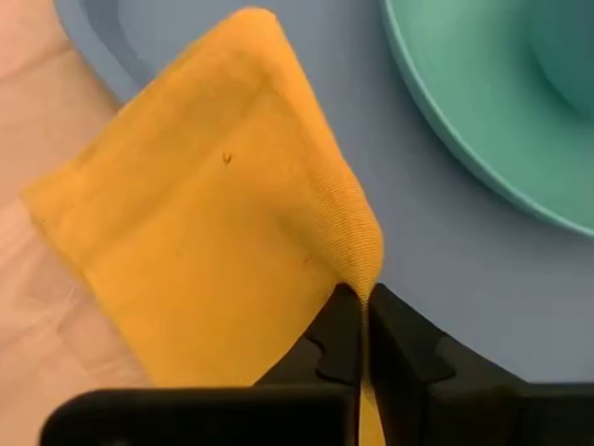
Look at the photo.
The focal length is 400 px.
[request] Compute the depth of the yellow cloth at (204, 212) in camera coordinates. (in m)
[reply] 0.151
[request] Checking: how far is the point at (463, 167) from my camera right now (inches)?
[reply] 8.1
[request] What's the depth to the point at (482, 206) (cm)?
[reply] 20.3
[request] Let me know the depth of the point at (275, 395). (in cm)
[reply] 3.6
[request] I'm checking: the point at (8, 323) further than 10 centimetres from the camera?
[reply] Yes
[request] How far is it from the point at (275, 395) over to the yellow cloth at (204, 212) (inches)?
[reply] 4.8
